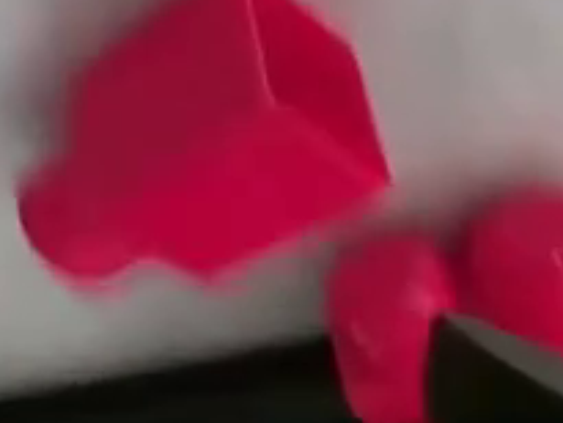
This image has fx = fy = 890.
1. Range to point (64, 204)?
14.8 centimeters
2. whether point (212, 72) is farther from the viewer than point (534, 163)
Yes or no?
no
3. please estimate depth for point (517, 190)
22.0 centimeters
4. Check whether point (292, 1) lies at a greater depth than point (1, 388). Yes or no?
no
